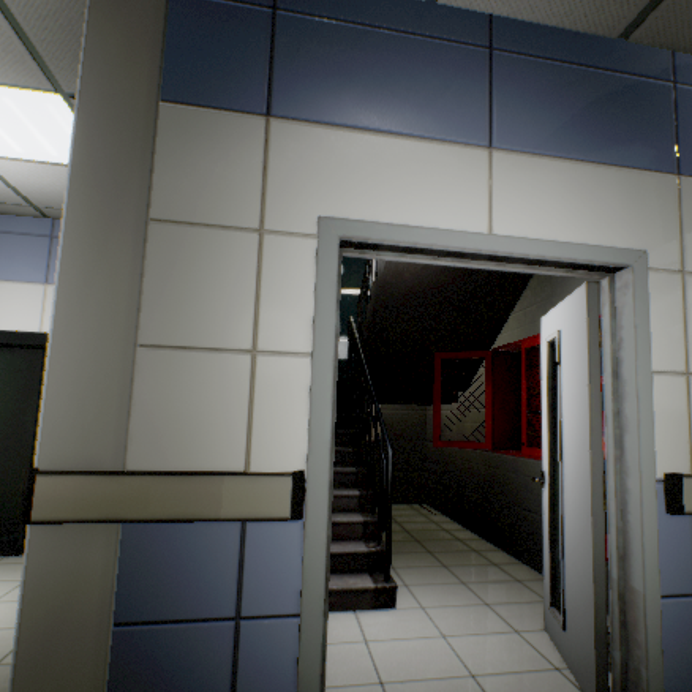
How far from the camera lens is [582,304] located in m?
2.58

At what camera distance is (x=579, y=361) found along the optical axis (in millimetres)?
2612

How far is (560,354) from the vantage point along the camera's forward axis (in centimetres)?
296

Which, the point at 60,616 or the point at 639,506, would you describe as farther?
the point at 639,506

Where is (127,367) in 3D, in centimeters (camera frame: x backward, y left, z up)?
(-195, 80, -8)

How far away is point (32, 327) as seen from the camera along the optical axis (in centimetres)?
530

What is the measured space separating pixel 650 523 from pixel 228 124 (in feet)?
8.18

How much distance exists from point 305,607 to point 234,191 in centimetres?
165

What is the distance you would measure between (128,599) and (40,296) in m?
4.38

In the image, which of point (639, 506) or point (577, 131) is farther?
point (577, 131)

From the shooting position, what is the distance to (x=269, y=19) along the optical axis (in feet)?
7.37

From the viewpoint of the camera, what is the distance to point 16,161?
14.0 ft

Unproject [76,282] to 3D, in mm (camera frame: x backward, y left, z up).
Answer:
(-1975, 988, 235)

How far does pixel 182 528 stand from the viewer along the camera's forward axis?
6.32 ft

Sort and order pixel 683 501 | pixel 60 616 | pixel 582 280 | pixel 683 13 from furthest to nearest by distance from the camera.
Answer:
pixel 582 280 → pixel 683 13 → pixel 683 501 → pixel 60 616

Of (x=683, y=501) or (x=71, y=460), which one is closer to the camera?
(x=71, y=460)

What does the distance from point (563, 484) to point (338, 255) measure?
1.87 meters

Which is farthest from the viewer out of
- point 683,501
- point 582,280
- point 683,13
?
point 582,280

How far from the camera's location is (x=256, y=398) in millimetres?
2021

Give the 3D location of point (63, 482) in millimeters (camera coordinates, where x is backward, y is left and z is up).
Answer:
(-1854, 976, -480)

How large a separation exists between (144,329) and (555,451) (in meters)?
2.49

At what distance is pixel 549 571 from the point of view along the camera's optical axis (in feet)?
10.0

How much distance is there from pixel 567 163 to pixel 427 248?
841mm
